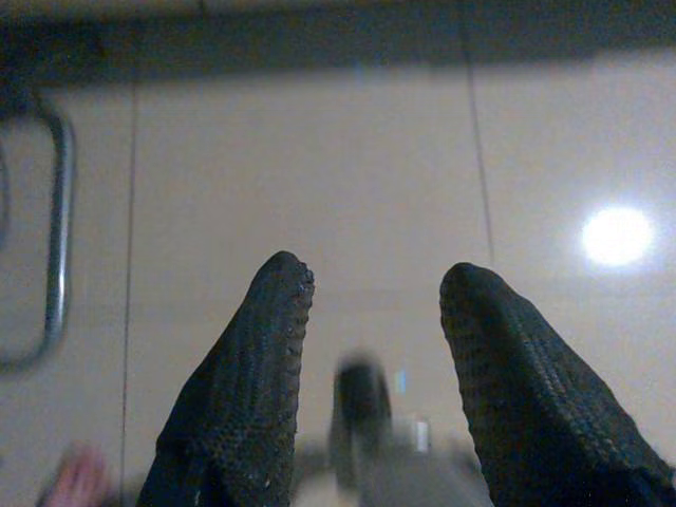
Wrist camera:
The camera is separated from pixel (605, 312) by 0.645 metres.
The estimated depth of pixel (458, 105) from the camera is 0.713 metres.
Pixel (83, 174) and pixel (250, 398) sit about 0.777 metres from each other.
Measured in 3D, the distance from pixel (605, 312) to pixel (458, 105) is 0.404 metres.
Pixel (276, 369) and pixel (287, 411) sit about 0.008 metres from each other.
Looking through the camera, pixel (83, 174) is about 0.702 metres away.
